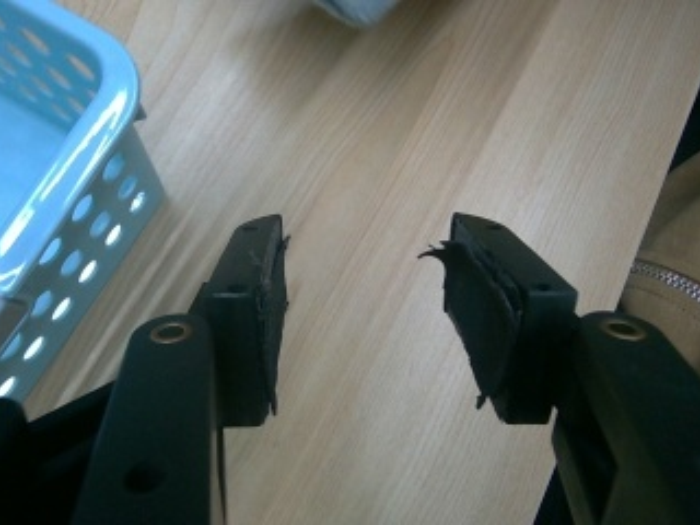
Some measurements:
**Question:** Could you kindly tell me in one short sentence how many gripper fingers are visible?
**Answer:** There are two gripper fingers visible.

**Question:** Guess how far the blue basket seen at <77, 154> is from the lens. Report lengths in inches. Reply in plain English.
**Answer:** Looks like 4 in.

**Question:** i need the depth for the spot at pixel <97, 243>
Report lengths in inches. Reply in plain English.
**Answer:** The spot at pixel <97, 243> sits about 6 in away.

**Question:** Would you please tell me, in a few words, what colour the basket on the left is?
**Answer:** Light blue

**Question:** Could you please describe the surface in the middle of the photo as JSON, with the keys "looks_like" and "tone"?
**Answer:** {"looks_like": "wood grain", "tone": "light brown"}

